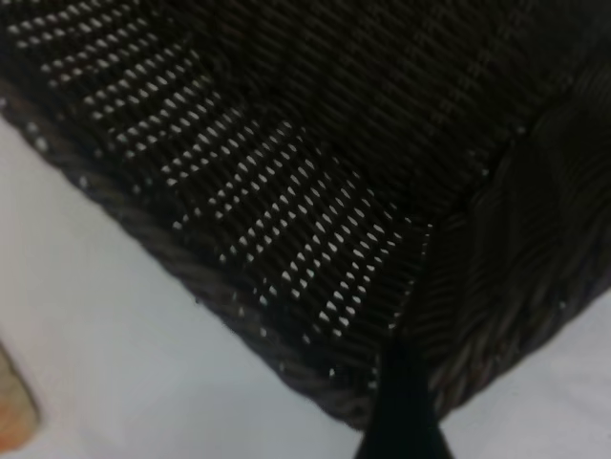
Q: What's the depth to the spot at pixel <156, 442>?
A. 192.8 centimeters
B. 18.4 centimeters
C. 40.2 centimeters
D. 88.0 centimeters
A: C. 40.2 centimeters
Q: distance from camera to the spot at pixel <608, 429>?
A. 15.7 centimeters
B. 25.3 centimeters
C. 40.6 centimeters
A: B. 25.3 centimeters
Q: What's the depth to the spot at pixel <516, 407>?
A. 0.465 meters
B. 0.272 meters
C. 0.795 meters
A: B. 0.272 meters
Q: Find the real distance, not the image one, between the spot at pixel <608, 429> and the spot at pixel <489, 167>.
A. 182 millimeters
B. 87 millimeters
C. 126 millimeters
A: C. 126 millimeters
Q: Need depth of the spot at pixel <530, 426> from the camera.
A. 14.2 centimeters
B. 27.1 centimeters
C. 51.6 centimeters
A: B. 27.1 centimeters
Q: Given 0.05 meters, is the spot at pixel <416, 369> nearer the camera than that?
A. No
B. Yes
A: A. No
